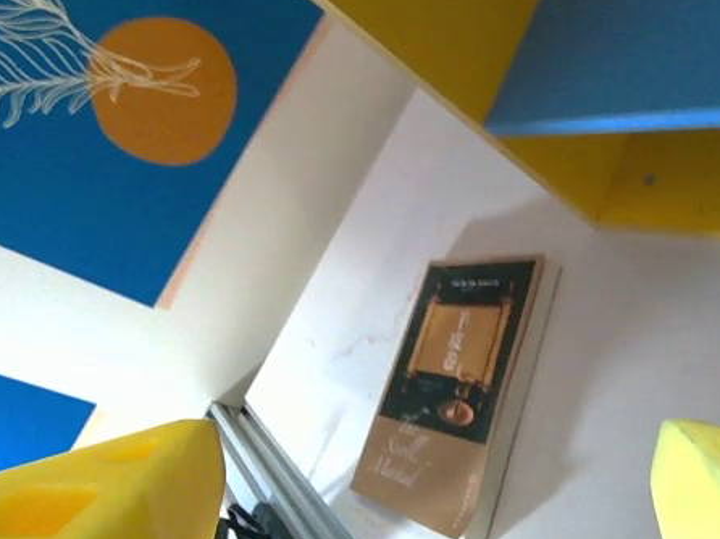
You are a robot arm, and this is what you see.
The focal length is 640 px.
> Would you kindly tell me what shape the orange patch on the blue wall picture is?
It is a round disc, like a circle.
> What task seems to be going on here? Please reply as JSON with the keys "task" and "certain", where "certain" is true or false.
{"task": "possibly picking up the book or putting it down", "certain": false}
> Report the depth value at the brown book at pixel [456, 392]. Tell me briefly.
Roughly 480 millimeters.
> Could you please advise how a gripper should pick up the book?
Grip it gently but firmly across its narrower width, keeping it closed so the cover and pages don't bend.
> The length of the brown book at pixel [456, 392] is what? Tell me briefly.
I'd guess 205 millimeters.
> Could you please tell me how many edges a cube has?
A cube has twelve edges.
